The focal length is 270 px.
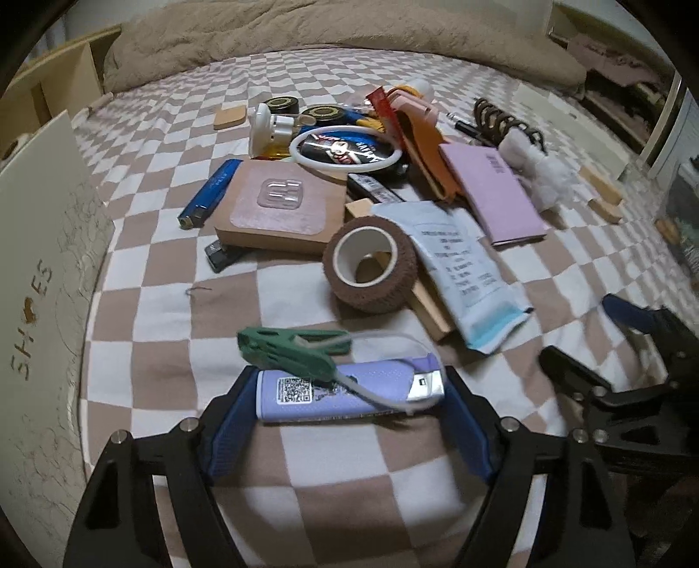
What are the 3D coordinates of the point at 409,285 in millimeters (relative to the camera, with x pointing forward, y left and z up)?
(120, -29, 6)

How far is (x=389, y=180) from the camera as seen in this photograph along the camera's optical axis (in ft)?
0.605

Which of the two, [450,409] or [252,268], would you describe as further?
[252,268]

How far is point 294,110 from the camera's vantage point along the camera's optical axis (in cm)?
25.6

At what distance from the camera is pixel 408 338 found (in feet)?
0.415

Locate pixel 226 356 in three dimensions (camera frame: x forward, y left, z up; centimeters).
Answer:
(11.6, 5.7, -2.7)

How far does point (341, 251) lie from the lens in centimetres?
12.4

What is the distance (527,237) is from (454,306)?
10.8 centimetres

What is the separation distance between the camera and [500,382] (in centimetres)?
11.5

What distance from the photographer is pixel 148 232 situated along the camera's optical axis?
0.157 meters

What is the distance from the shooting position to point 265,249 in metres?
0.152

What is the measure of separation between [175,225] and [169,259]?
33 mm

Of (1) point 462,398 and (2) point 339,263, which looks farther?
(2) point 339,263

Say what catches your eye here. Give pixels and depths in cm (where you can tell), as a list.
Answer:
- white shoe box [39, 271]
- checked bed [350, 490]: 8.9 cm
- purple power bank [386, 375]: 10.4 cm
- green clip [288, 350]: 10.6 cm

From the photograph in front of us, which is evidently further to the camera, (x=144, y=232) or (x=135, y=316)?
(x=144, y=232)

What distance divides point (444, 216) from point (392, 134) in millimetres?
82

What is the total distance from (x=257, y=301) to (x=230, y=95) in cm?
39.3

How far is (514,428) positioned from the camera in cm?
6.5
